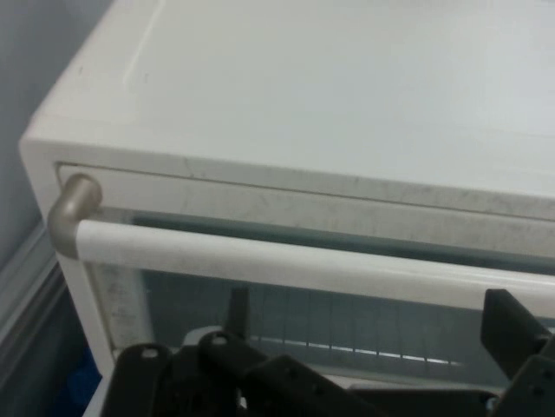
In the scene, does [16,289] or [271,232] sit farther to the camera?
[16,289]

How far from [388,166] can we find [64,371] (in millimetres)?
619

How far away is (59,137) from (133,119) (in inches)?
1.60

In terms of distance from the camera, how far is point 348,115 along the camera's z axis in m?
0.318

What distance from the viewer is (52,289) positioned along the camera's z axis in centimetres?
65.3

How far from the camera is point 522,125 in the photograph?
0.321 meters

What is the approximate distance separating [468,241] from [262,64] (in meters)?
0.172

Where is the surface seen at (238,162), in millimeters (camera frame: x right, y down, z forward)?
(-21, -25, 287)

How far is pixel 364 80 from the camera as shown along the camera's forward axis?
344 millimetres

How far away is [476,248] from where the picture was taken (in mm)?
316

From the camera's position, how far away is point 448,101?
1.091 ft

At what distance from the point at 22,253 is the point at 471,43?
1.808ft

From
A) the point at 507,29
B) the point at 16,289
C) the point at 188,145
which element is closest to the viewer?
the point at 188,145

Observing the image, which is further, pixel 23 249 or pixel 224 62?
pixel 23 249

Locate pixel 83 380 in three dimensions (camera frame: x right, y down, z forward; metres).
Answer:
(-0.260, 0.231, 0.708)

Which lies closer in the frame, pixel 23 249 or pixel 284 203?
pixel 284 203

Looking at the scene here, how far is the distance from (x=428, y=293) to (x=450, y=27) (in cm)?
22.1

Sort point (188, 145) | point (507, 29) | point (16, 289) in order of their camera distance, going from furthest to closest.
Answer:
point (16, 289) > point (507, 29) > point (188, 145)

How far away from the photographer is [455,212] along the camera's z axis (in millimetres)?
298

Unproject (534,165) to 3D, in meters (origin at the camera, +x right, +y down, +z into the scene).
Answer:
(0.145, -0.024, 0.299)

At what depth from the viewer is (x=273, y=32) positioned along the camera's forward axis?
377mm

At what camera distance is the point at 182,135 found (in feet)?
0.972

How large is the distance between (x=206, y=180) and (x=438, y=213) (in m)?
0.133
